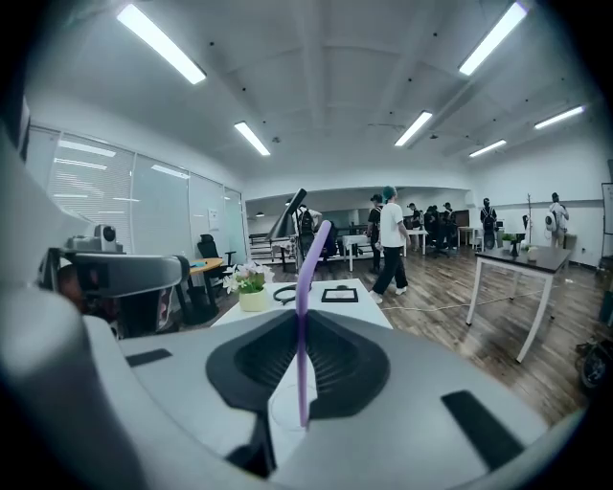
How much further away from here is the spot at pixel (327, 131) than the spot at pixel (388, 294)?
~1.32 m

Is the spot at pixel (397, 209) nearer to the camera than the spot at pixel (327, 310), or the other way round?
the spot at pixel (327, 310)

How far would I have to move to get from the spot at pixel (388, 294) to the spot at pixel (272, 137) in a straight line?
~4.35 m

